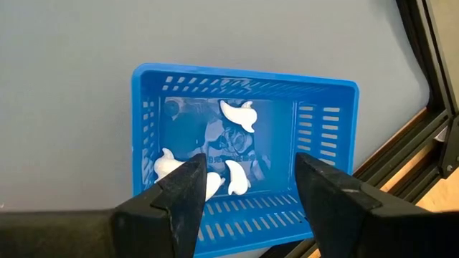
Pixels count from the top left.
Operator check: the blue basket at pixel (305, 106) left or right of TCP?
My answer: right.
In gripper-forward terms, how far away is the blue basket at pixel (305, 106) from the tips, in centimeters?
Estimated 11 cm.
